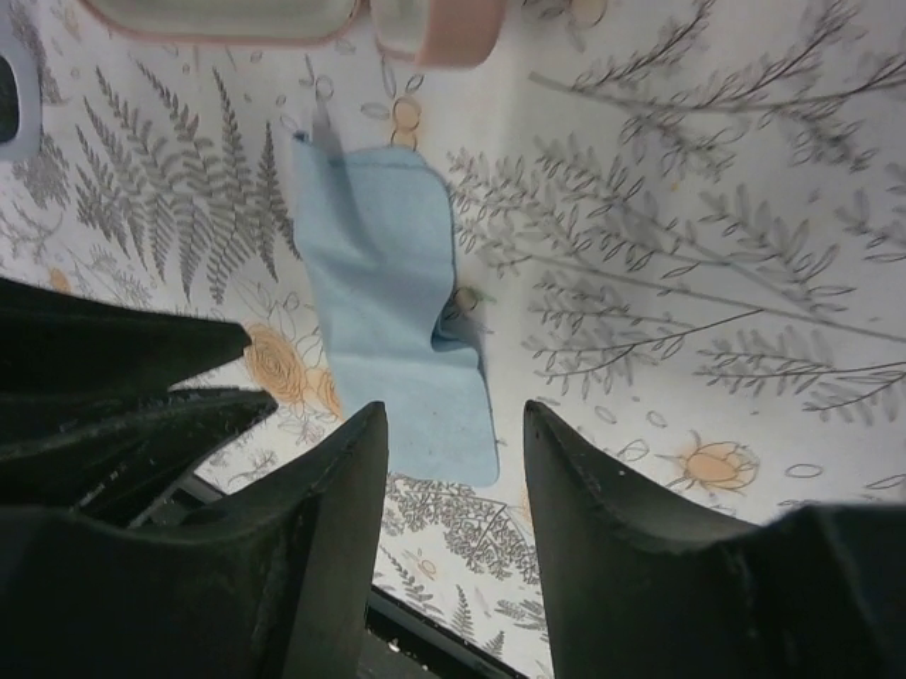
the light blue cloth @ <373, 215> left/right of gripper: left
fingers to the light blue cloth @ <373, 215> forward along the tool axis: 0.07 m
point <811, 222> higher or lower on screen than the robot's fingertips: higher
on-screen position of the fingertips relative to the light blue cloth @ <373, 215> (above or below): below
